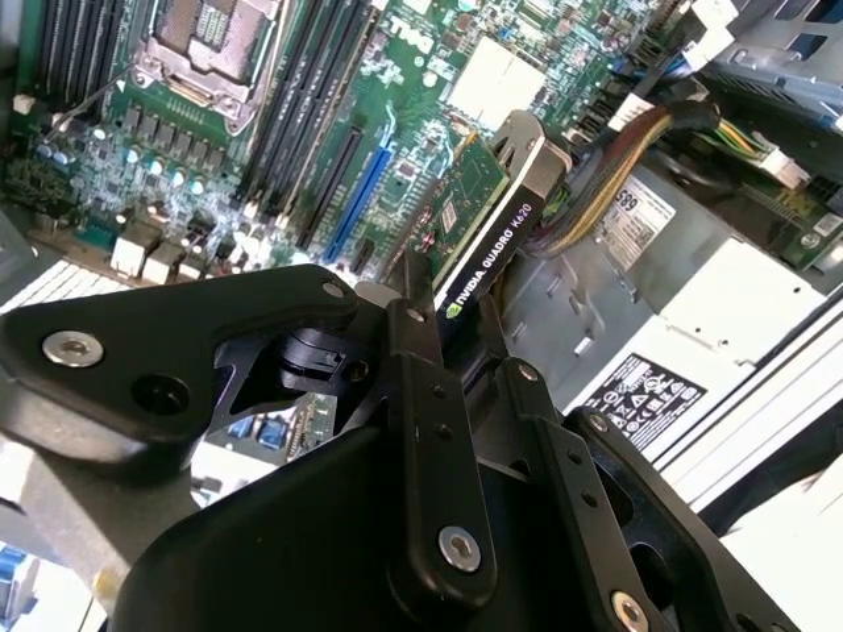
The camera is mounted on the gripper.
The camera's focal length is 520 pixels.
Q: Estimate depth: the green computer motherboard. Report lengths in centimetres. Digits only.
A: 32.3
